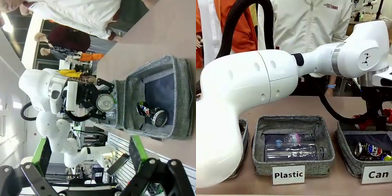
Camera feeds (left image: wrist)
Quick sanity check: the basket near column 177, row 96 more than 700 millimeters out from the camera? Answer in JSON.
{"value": false}

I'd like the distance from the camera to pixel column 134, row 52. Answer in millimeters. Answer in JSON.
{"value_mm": 715}

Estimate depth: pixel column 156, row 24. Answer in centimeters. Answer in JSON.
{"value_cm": 52.7}

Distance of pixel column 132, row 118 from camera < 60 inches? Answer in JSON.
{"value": true}

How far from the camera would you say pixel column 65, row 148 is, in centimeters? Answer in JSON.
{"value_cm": 106.1}

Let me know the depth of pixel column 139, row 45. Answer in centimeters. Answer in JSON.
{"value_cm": 66.4}

